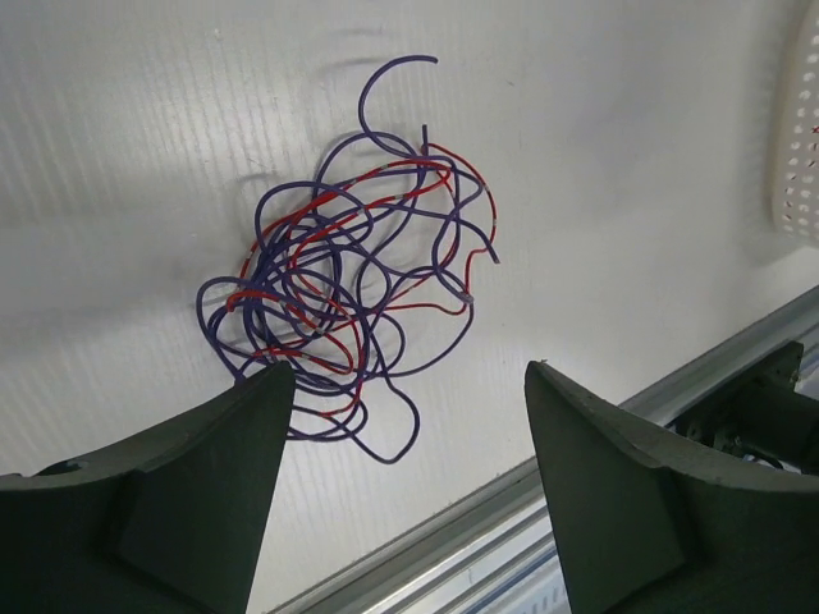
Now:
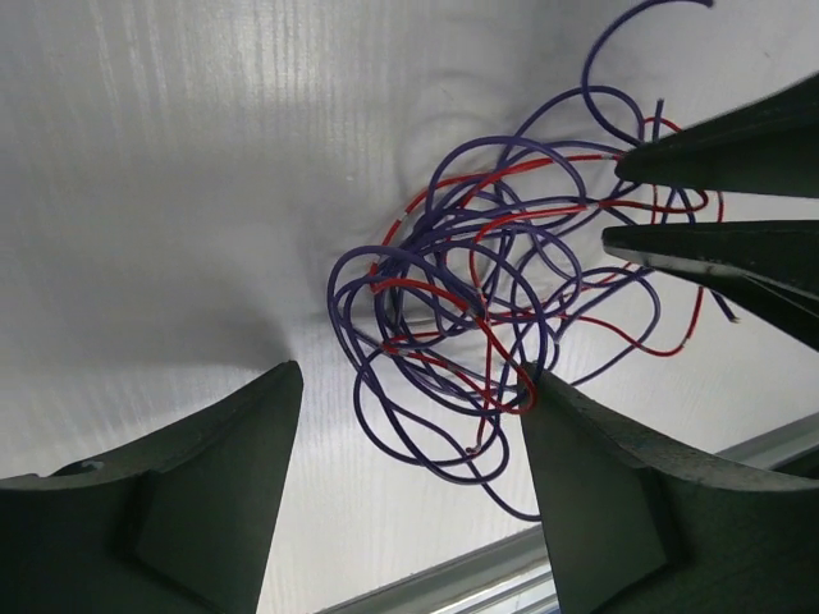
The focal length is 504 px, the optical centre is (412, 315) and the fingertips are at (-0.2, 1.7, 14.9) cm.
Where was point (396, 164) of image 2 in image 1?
[229, 218]
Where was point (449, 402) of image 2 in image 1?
[318, 389]
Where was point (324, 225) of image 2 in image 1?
[184, 272]
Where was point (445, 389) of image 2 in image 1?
[318, 383]
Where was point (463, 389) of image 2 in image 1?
[330, 378]
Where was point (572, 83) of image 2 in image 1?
[352, 132]
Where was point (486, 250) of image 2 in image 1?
[311, 271]
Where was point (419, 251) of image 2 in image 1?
[268, 279]
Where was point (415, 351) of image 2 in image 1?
[285, 355]
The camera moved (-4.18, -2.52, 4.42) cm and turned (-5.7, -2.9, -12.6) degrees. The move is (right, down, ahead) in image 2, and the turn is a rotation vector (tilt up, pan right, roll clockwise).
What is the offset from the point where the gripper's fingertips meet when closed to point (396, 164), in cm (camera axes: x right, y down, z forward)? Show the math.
In image 1: (229, 218)
Lens distortion: small
Without the rotation = (229, 218) rotated by (5.7, 2.9, 12.6) degrees = (284, 131)
Parallax in x = 284 - 396 = -112 px
Pixels from centre = 284 - 412 = -128 px
Depth = (focal length * move right - pixels from centre * move ahead) / parallax = (504 * (-4.18) - (-128) * 4.42) / (-112) = (-2106.72 - (-565.76)) / (-112) = -1540.96 / (-112) = 13.8 cm
Right of the camera = (x - centre x) * depth / focal length = (396 - 412) * 13.8 / 504 = -0.4 cm
Down from the camera = (y - centre y) * depth / focal length = (164 - 315) * 13.8 / 504 = -4.1 cm
From the fingertips = (right, down, depth) - fingertips = (-0.4, -4.1, 13.8) - (-0.2, 1.7, 14.9) = (-0.2, -5.8, -1.1) cm
Between the fingers? no
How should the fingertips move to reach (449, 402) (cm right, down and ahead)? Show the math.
In image 1: (318, 389)
Lens distortion: small
Without the rotation = (318, 389) rotated by (5.7, 2.9, 12.6) degrees = (336, 319)
Parallax in x = 336 - 449 = -113 px
Pixels from centre = 336 - 412 = -76 px
Depth = (focal length * move right - pixels from centre * move ahead) / parallax = (504 * (-4.18) - (-76) * 4.42) / (-113) = (-2106.72 - (-335.92)) / (-113) = -1770.8 / (-113) = 15.7 cm
Right of the camera = (x - centre x) * depth / focal length = (449 - 412) * 15.7 / 504 = 1.2 cm
Down from the camera = (y - centre y) * depth / focal length = (402 - 315) * 15.7 / 504 = 2.7 cm
From the fingertips = (right, down, depth) - fingertips = (1.2, 2.7, 15.7) - (-0.2, 1.7, 14.9) = (1.4, 1.0, 0.8) cm
Between the fingers? maybe
